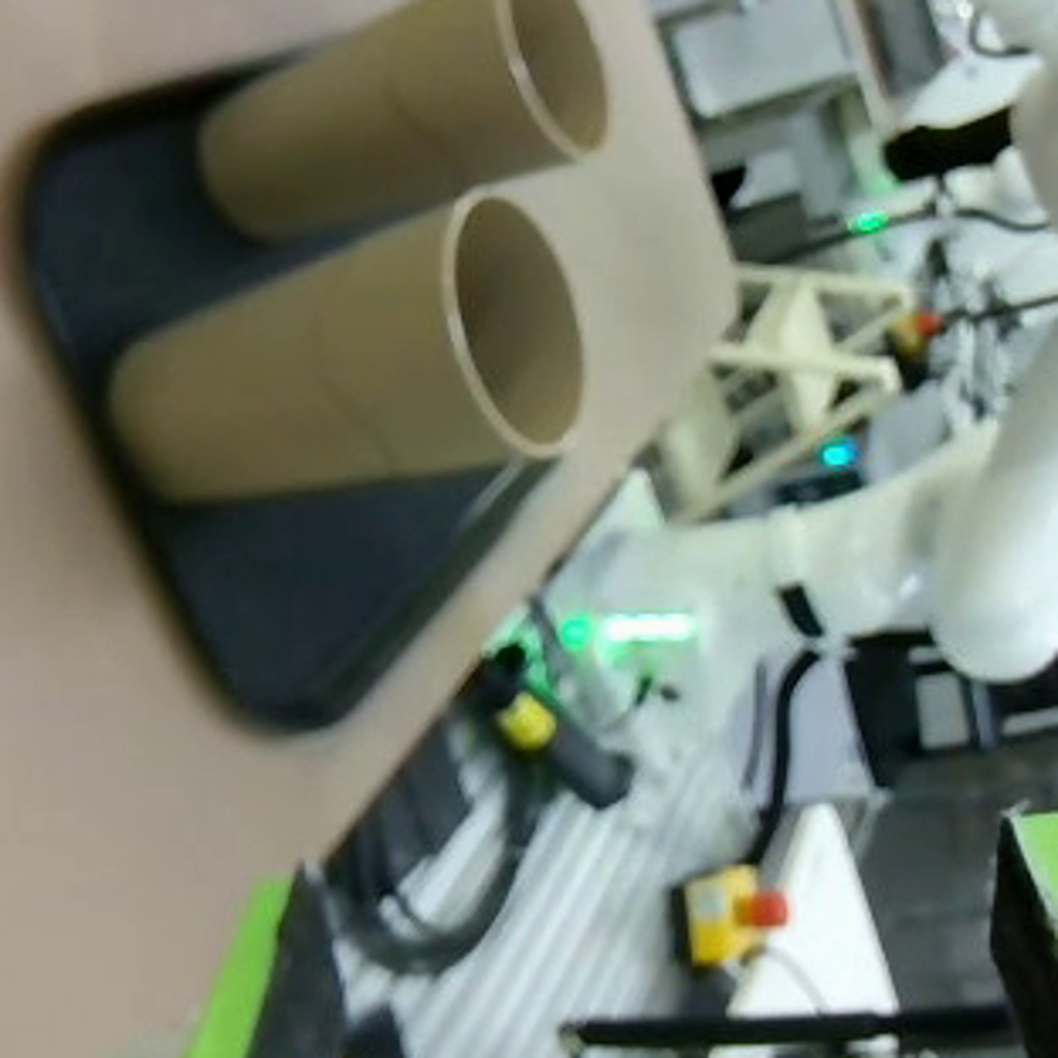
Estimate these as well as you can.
**Question:** need width of the cup near (415, 354)
Measure in centimeters. Leave out the unit.
**Answer:** 7.1

**Question:** How far does the camera sit from the black tray (centimeters)? Leave out the unit.
**Answer:** 50.9

**Question:** longest dimension the cup near (415, 354)
Measure in centimeters. Leave out the unit.
**Answer:** 17.0

**Question:** How far into the scene is the cup near (415, 354), counting from the camera (centimeters)? Leave out the unit.
**Answer:** 35.5

